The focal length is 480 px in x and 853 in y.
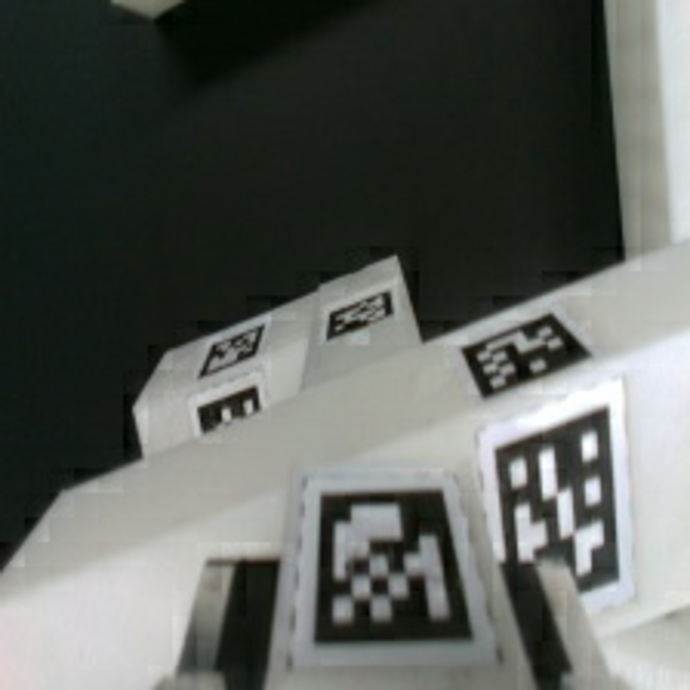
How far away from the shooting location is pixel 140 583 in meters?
0.09

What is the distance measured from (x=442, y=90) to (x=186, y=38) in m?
0.09

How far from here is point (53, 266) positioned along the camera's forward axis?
7.24 inches

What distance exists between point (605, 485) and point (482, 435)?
23 mm

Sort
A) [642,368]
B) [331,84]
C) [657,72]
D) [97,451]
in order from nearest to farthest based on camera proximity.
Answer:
1. [642,368]
2. [657,72]
3. [331,84]
4. [97,451]

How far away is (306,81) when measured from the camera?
0.567ft

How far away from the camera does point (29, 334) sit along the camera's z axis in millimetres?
188

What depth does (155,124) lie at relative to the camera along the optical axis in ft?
0.58

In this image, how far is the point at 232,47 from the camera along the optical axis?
171mm

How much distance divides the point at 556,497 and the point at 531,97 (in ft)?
0.36

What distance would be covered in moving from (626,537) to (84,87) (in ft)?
0.60

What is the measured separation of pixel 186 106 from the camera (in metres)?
0.17

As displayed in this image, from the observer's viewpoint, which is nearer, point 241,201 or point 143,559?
point 143,559

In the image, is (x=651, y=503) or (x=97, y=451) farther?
(x=97, y=451)

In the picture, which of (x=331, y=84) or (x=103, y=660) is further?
(x=331, y=84)

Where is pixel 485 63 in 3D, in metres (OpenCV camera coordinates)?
(0.048, -0.055, 0.171)

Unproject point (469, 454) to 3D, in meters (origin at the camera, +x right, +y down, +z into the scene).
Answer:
(0.022, 0.012, 0.089)

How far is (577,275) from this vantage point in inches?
7.18

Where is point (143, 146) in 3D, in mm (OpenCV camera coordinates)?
(-75, -39, 177)

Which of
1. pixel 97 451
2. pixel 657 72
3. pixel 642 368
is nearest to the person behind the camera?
pixel 642 368

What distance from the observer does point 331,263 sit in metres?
0.18

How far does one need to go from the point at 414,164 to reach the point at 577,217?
0.06m
